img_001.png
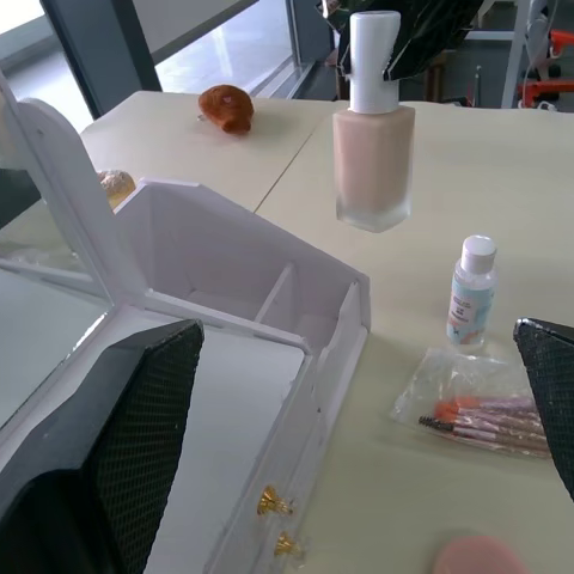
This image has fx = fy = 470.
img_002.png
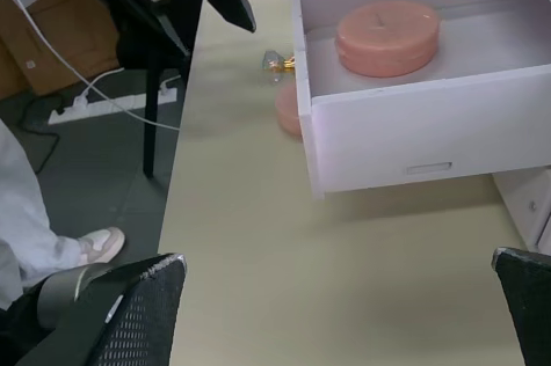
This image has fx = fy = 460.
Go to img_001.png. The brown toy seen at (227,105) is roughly 3.3 inches across.
